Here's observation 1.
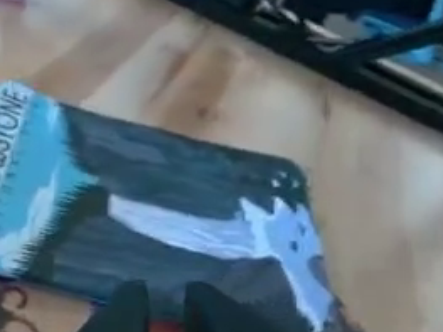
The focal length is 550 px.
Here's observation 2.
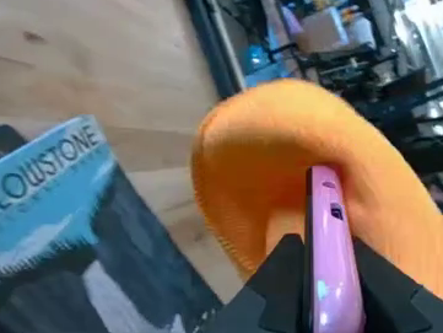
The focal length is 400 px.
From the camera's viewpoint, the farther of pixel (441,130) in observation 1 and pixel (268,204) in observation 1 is pixel (441,130) in observation 1.
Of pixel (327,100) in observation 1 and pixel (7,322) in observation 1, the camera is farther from pixel (327,100) in observation 1.
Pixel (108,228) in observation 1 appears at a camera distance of 29 cm.
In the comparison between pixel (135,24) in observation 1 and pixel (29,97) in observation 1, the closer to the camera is pixel (29,97) in observation 1.
